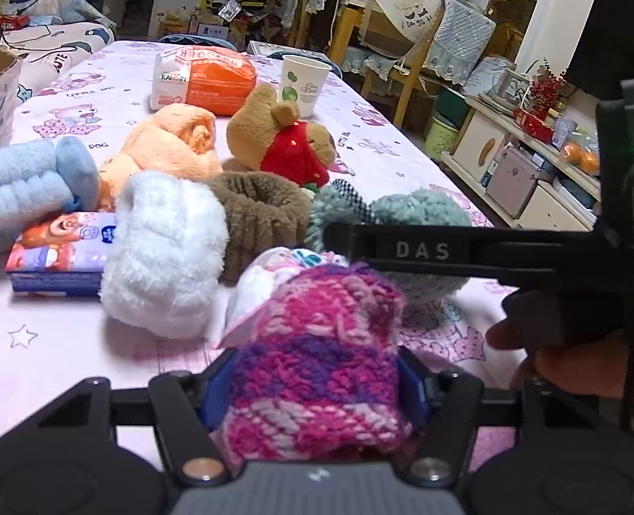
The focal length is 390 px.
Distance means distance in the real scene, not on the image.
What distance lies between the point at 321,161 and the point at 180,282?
0.181 m

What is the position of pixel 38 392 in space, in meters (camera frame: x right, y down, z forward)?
(-0.115, 0.055, 0.121)

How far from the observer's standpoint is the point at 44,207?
0.168 meters

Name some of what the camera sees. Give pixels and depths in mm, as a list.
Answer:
- light blue roll (23,190): 154 mm
- orange roll (168,146): 222 mm
- brown roll (261,216): 199 mm
- tissue pack (62,252): 163 mm
- white fluffy roll (163,249): 155 mm
- orange packet (204,81): 373 mm

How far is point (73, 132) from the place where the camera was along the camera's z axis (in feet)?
0.974

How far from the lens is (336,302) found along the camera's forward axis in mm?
117

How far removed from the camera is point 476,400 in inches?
3.24

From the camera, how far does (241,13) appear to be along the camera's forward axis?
307.1 centimetres

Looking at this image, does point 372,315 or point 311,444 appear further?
point 372,315

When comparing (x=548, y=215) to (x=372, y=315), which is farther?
(x=548, y=215)

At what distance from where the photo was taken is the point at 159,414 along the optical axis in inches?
2.99

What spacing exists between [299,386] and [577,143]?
1.409 m

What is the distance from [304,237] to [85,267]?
11.5 centimetres

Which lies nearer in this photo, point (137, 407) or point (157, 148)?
point (137, 407)

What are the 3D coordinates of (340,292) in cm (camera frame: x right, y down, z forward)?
(0.7, 1.1, 11.9)

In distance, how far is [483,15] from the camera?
1.464 m

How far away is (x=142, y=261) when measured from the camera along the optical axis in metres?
0.150

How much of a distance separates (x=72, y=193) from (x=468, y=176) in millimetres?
1605
